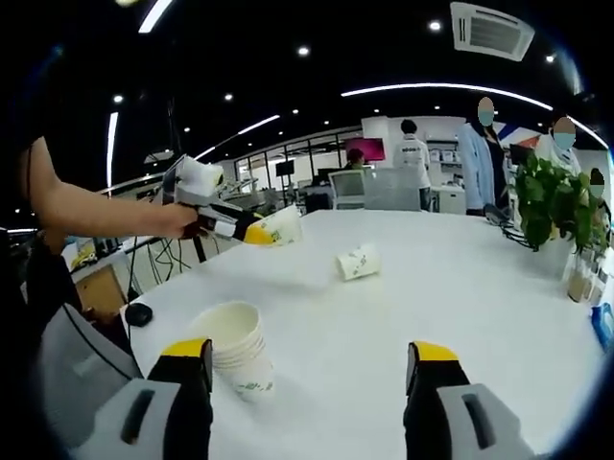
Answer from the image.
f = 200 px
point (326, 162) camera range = 5.355 m
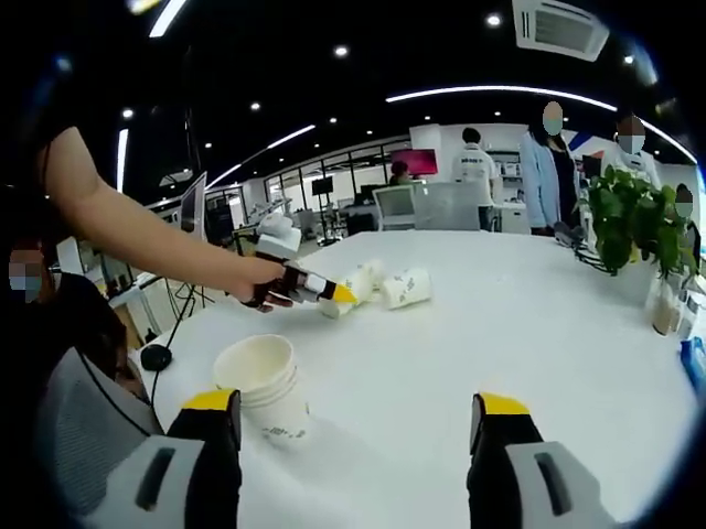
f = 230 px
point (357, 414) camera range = 0.222 m
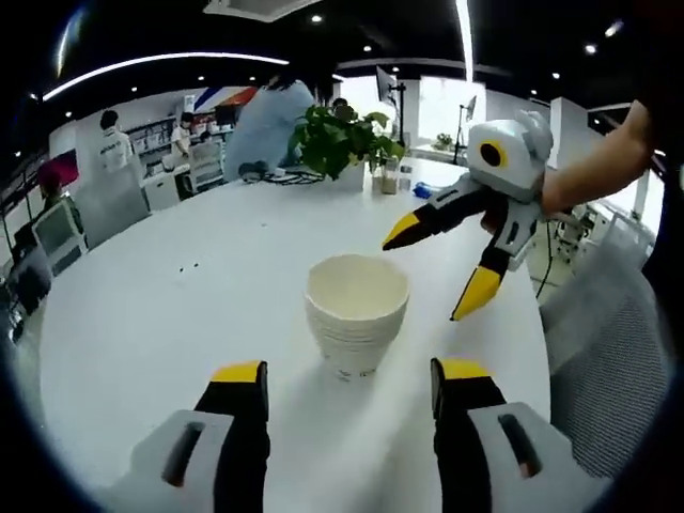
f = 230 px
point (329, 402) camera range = 0.183 m
